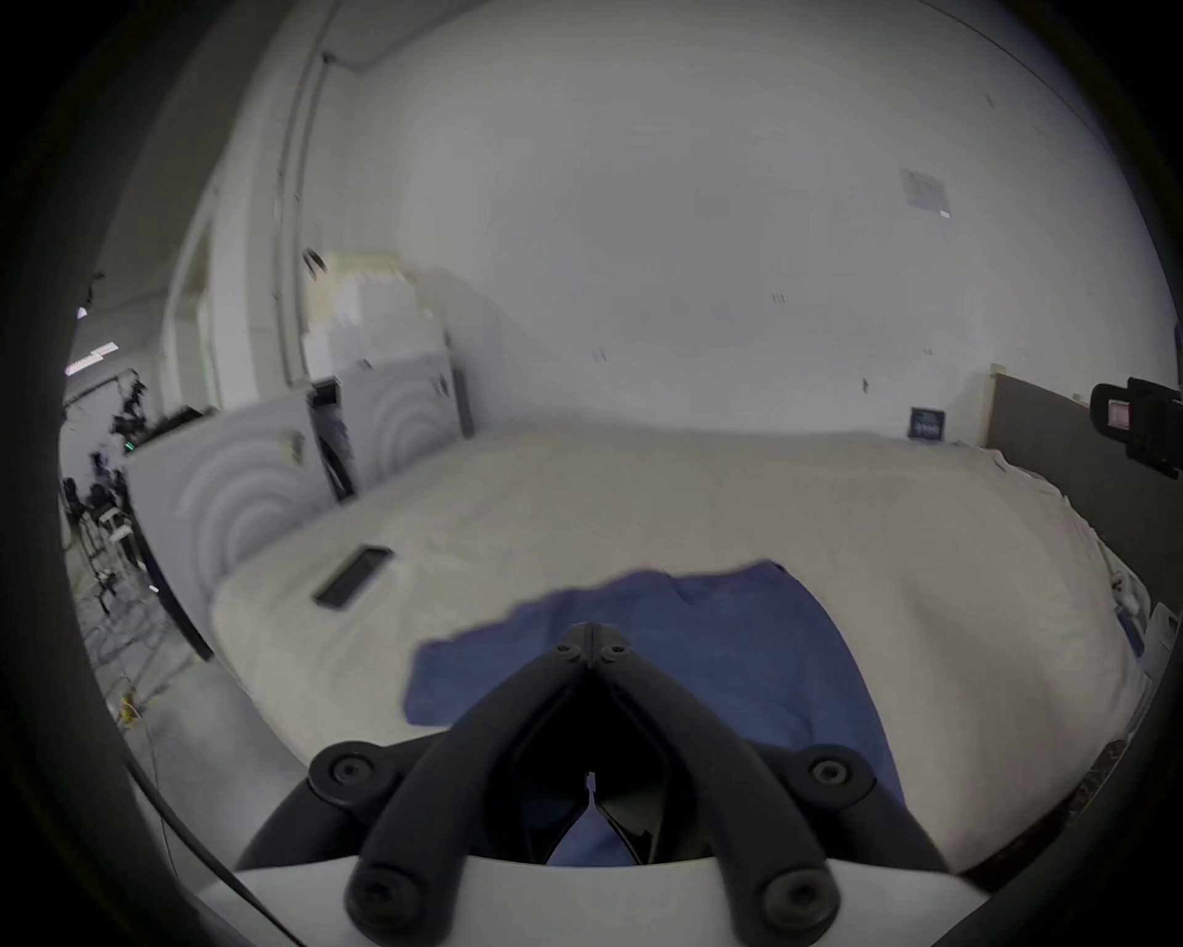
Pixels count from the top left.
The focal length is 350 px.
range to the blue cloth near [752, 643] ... 34.5cm
